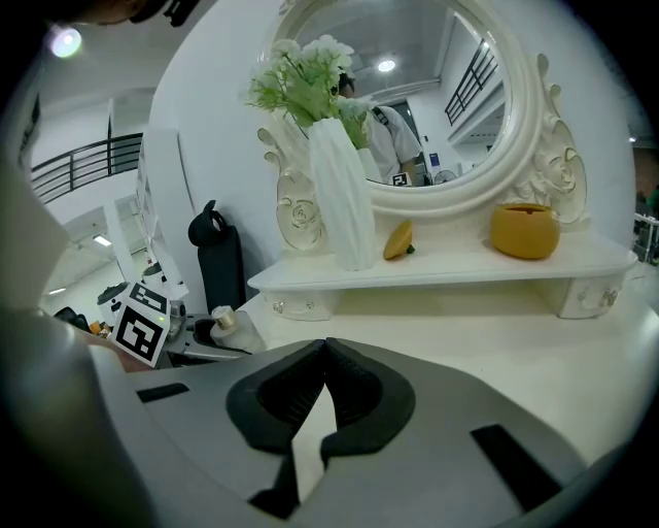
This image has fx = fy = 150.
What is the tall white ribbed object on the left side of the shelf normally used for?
It is a vase, normally used for holding flowers.

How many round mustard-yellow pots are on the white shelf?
Just one.

Can you tell how far the bottle near (229,325) is from the camera? (in millimetres) Roughly is fine. Reply in plain English.
About 192mm.

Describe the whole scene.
A gripper with black fingers points toward a white dressing table with an ornate framed mirror. Decorations and a yellow pot sit on its raised shelf. Behind it is a bright white indoor space with an upper level and dark railings.

Please verify whether the lens is less than 500mm from the spot at (378,343). Reply YES or NO.
YES

